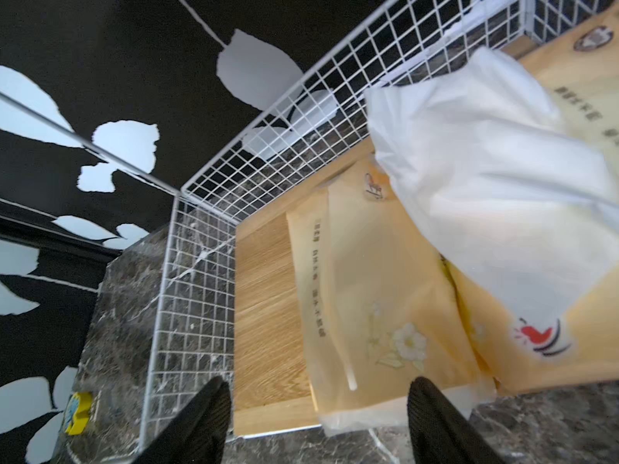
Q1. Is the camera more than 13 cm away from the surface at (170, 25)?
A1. Yep.

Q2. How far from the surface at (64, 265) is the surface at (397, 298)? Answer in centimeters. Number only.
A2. 68.0

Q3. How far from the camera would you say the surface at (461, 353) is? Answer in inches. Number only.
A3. 3.7

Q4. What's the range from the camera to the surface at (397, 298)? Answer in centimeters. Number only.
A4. 10.8

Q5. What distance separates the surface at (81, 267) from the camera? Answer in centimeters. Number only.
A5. 55.4

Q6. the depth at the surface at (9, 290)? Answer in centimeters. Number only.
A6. 46.4

